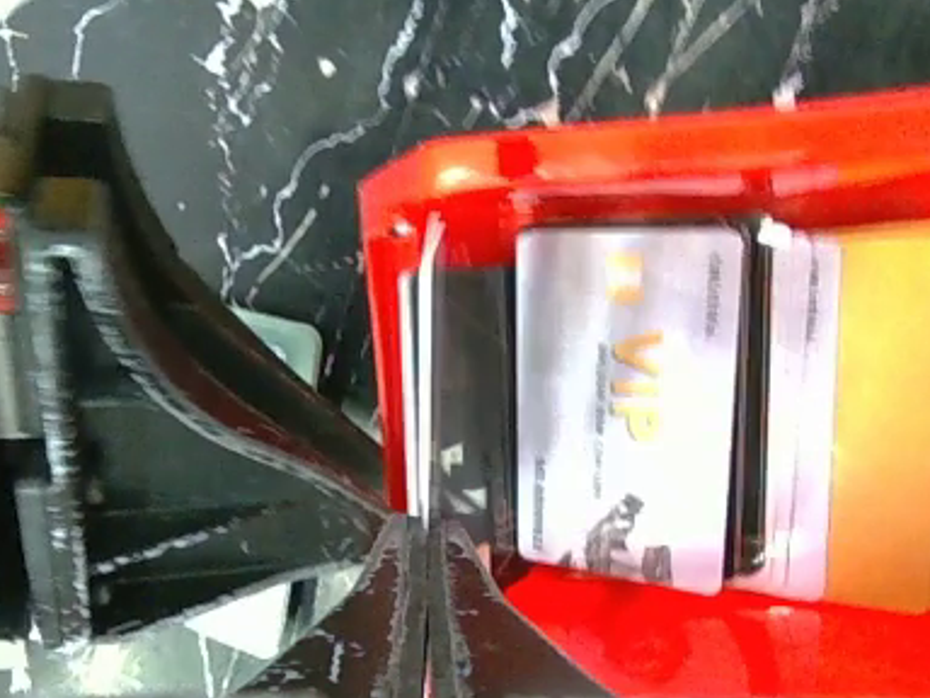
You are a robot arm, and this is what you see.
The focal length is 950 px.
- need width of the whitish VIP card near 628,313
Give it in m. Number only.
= 0.054
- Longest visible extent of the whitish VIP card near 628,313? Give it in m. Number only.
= 0.085
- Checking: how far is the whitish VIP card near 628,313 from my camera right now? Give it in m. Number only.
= 0.223
